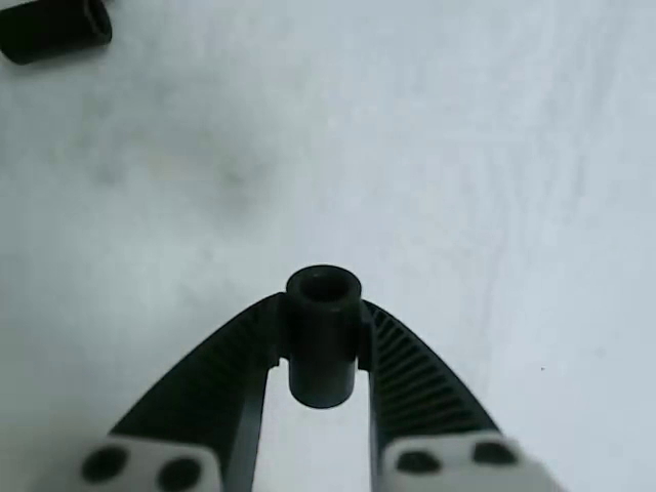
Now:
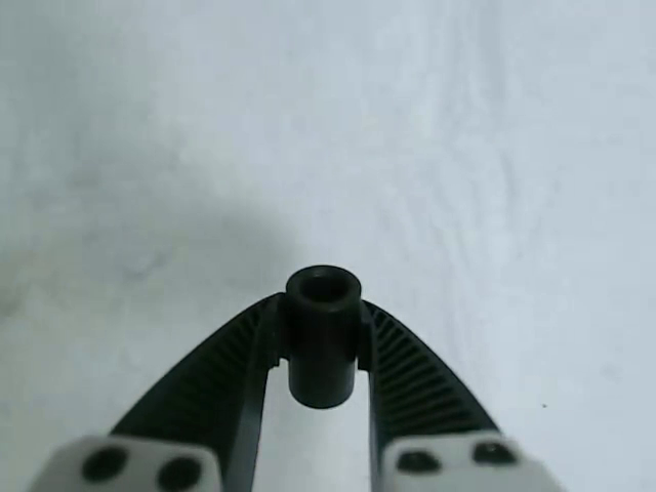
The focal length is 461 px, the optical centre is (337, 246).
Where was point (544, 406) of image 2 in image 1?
[545, 370]
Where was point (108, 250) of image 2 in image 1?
[217, 150]
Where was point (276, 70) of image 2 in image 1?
[414, 25]
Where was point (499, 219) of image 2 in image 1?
[562, 211]
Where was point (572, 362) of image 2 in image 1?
[579, 340]
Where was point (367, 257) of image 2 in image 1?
[442, 215]
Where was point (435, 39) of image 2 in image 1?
[561, 38]
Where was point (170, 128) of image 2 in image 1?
[304, 53]
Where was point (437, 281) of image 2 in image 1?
[494, 249]
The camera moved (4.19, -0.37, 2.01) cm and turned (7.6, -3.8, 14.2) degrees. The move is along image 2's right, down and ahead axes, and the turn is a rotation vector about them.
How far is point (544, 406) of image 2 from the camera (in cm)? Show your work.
Same point in image 1: (545, 370)
Lens distortion: small
Without the rotation = (545, 370) rotated by (-7.6, 3.8, -14.2) degrees = (626, 379)
Disparity in x = 626 - 544 = 82 px
Pixels from centre = 626 - 337 = 289 px
Depth = (focal length × move right - pixels from centre × move ahead) / disparity = (461 × 4.19 - 289 × 2.01) / 82 = (1931.59 - 580.89) / 82 = 1350.7 / 82 = 16.5 cm
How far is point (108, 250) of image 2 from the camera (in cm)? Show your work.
Same point in image 1: (217, 150)
Lens distortion: small
Without the rotation = (217, 150) rotated by (-7.6, 3.8, -14.2) degrees = (239, 240)
Disparity in x = 239 - 108 = 131 px
Pixels from centre = 239 - 337 = -98 px
Depth = (focal length × move right - pixels from centre × move ahead) / disparity = (461 × 4.19 - (-98) × 2.01) / 131 = (1931.59 - (-196.98)) / 131 = 2128.57 / 131 = 16.2 cm
